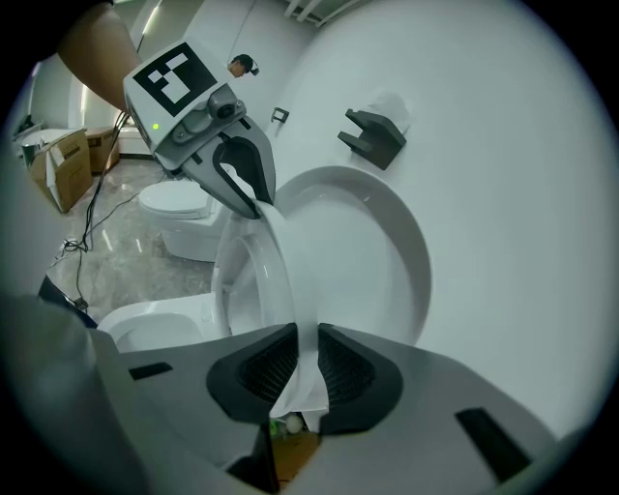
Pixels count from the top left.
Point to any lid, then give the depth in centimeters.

[372, 252], 17 centimetres

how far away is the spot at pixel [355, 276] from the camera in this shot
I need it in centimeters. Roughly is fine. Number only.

18

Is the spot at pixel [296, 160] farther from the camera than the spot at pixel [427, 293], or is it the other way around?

spot at pixel [296, 160]

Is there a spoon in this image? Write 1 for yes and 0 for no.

0

